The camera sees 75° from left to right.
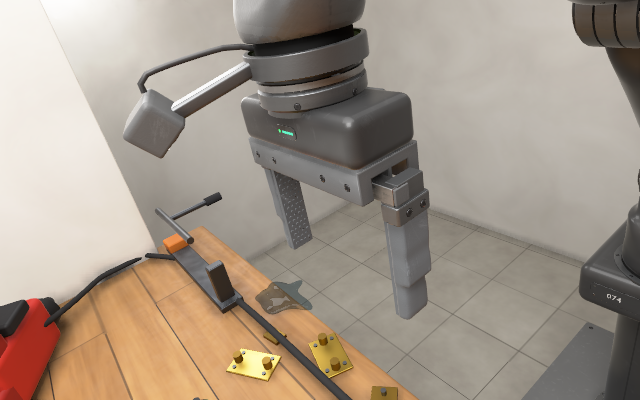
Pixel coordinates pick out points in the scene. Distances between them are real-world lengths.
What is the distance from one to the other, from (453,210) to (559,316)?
89.7 cm

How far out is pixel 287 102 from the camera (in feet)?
0.710

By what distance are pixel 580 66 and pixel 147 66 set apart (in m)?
1.832

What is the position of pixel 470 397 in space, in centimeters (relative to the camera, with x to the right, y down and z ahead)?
(53.7, 70.4, 147.8)

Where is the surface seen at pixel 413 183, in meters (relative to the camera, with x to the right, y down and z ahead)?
(0.048, -0.008, 0.213)

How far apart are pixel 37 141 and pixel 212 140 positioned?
117.0cm

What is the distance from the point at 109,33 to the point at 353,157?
196.6 centimetres

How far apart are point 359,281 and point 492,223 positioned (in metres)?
0.811

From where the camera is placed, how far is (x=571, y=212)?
1890 mm

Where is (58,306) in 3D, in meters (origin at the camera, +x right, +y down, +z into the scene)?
(-0.677, 0.276, 1.073)

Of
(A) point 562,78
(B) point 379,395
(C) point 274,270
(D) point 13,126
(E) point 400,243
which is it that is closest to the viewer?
(E) point 400,243

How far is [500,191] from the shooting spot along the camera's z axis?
2149 millimetres

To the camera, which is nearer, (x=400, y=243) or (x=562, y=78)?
(x=400, y=243)

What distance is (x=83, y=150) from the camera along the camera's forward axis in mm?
1112

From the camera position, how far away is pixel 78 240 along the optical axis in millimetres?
1163

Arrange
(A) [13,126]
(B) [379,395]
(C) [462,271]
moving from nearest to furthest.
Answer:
(B) [379,395] < (A) [13,126] < (C) [462,271]

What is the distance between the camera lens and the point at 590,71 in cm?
158.0

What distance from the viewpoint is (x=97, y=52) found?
1.782m

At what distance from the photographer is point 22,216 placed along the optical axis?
1.068 m

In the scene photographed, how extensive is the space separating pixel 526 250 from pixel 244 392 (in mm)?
1780

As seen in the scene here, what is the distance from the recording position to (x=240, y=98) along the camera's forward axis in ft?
7.310

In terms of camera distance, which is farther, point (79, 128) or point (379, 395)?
point (79, 128)

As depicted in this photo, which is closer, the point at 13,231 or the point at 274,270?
the point at 13,231
